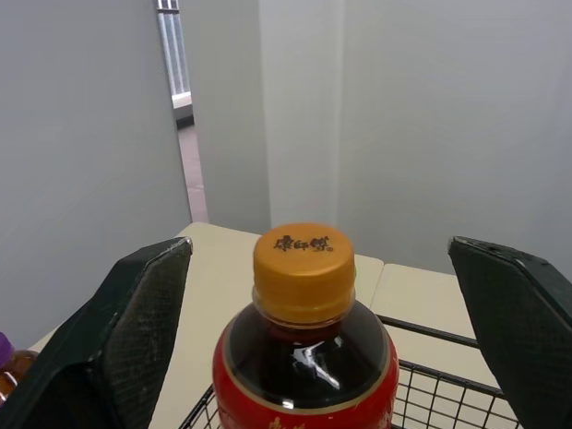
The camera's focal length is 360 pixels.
The camera is separated from the cap located at column 303, row 259 by 8.1 cm.
Between the point at column 150, row 381 and the point at column 198, row 108, the object deeper in the scene is the point at column 198, row 108.
Of the point at column 159, row 50 and the point at column 340, row 169, the one sitting further away is the point at column 340, row 169.
The z-distance from the camera to the point at column 289, row 393 is 8.9 cm.
As far as I can tell, the point at column 107, row 346 is 5.9 cm from the camera.
